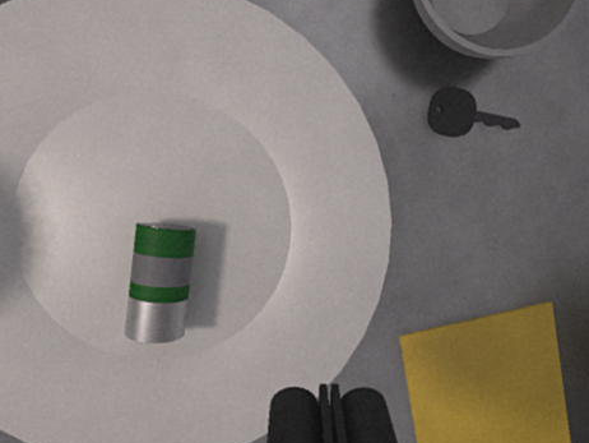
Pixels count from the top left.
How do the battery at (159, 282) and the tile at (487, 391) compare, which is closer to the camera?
the battery
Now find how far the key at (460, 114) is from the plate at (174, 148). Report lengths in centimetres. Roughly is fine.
15 cm
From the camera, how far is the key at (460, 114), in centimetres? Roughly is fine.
21 cm
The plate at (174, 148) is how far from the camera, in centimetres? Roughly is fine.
20 cm
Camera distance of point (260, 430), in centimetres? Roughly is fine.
20 cm
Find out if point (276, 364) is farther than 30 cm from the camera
nope
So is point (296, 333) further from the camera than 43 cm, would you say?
nope
